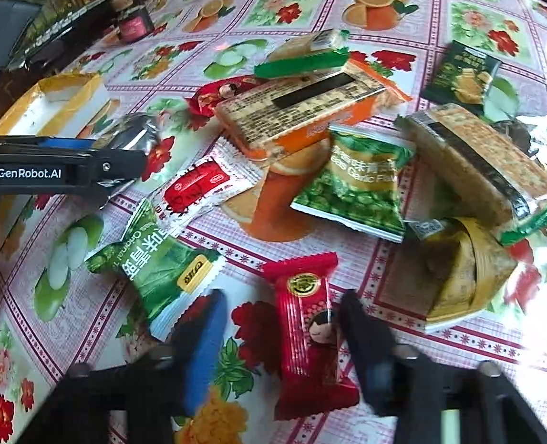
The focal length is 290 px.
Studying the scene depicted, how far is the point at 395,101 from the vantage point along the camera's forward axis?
180 mm

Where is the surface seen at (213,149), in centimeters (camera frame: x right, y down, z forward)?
(-3.5, -4.3, 16.8)

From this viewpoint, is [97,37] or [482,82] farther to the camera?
[97,37]

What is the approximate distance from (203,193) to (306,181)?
0.058 meters

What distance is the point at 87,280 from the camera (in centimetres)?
15.6

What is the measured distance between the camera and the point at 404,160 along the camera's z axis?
5.66 inches

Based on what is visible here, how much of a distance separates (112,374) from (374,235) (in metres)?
0.116

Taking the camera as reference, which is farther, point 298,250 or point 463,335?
point 298,250

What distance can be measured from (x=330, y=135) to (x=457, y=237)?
0.092 meters

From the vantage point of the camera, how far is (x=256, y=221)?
157 mm

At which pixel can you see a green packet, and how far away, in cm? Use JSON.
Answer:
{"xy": [158, 265], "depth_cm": 12.4}

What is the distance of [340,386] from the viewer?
0.092 meters

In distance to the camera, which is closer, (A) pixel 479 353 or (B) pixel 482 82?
(A) pixel 479 353

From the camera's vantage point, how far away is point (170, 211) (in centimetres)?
15.1

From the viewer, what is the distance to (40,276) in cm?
16.6

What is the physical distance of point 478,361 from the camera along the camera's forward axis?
3.79 inches

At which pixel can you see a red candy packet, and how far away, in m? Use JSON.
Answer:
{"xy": [311, 331], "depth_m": 0.106}

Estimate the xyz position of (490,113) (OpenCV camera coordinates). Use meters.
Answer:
(0.160, -0.081, 0.164)

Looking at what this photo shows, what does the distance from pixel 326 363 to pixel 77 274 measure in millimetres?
162
